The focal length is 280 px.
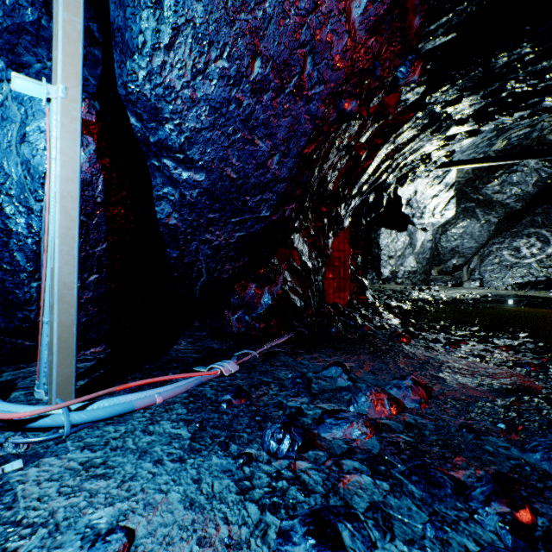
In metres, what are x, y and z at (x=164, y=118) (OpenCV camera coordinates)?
(-0.84, -1.19, 2.08)

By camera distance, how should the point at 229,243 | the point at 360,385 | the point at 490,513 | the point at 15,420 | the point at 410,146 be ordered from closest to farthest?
the point at 490,513 < the point at 15,420 < the point at 360,385 < the point at 229,243 < the point at 410,146

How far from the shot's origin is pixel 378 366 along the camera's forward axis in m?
2.68

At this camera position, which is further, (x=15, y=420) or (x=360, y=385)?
(x=360, y=385)

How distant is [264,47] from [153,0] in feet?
2.27

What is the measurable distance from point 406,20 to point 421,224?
10276 millimetres

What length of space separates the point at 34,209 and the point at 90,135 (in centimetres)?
71

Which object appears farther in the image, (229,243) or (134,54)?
(229,243)

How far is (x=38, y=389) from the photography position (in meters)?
2.01

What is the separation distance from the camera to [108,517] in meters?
1.01

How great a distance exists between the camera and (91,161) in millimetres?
2254

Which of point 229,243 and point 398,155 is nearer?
point 229,243

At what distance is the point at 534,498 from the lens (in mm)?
1064

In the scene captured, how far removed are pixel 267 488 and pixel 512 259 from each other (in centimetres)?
1627

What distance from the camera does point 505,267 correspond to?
1295 cm

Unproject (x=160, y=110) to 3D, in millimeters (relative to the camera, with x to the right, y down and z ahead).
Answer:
(-847, -1214, 2029)

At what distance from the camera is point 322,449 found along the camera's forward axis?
1392 mm

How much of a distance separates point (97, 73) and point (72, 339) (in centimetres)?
208

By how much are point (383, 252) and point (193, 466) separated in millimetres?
13402

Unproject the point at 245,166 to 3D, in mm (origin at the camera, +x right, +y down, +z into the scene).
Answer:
(-276, -991, 2488)

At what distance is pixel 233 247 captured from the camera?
316 cm

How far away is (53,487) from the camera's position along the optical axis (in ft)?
3.76

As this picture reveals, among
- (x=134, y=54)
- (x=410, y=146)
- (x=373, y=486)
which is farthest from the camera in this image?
(x=410, y=146)
